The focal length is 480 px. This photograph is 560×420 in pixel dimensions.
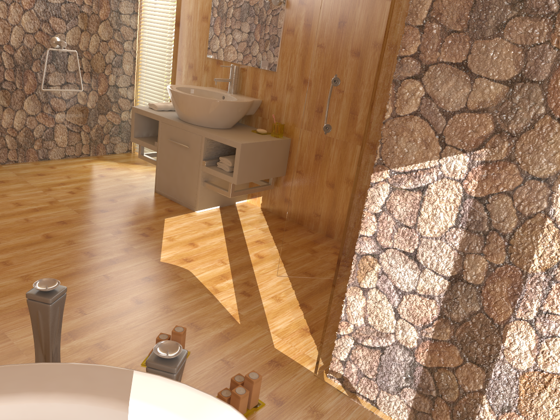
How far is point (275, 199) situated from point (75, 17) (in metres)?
2.09

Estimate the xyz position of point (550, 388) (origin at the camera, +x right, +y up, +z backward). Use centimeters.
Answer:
(75, -50, -134)

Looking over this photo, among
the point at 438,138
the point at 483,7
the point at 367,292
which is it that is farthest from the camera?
the point at 367,292

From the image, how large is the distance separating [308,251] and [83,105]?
99.1 inches

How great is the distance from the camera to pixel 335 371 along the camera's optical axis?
5.99ft

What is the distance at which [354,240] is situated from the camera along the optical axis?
5.48ft

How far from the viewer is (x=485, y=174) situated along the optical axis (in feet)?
4.45

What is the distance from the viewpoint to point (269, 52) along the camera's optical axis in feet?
10.9

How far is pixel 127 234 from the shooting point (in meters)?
2.85

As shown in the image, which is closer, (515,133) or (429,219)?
(515,133)

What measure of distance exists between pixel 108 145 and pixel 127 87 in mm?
536

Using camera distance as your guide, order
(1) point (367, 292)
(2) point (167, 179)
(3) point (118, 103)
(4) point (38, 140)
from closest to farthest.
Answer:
1. (1) point (367, 292)
2. (2) point (167, 179)
3. (4) point (38, 140)
4. (3) point (118, 103)

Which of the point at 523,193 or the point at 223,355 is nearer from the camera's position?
the point at 523,193

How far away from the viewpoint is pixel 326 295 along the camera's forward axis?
2.51 meters

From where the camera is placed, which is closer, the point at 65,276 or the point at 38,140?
the point at 65,276

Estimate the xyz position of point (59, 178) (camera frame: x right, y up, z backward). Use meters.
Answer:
(-1.63, 0.23, -3.58)

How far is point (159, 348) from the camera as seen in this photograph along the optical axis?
1.17 metres

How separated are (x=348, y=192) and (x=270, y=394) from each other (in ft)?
3.64

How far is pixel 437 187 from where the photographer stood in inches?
57.2

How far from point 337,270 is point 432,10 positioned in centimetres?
89

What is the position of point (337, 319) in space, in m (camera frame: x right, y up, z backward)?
(0.21, -0.40, -1.78)

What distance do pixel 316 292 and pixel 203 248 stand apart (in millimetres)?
733

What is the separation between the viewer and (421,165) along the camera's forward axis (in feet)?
4.82
